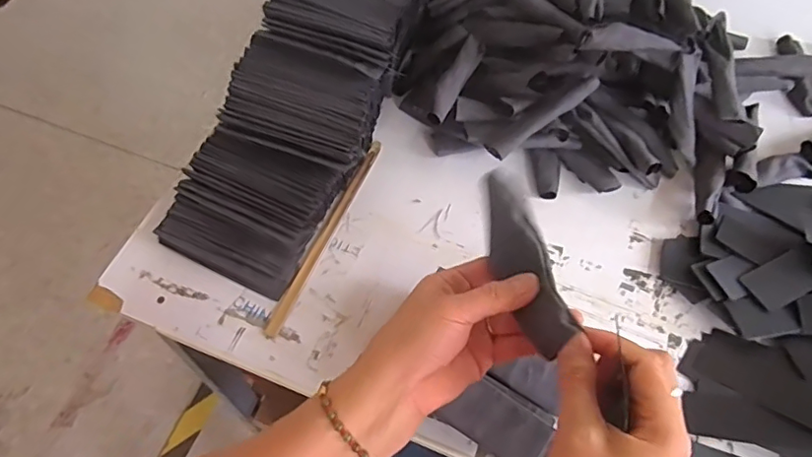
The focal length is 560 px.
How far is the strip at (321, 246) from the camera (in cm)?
62.7
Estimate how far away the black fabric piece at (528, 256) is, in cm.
37.9
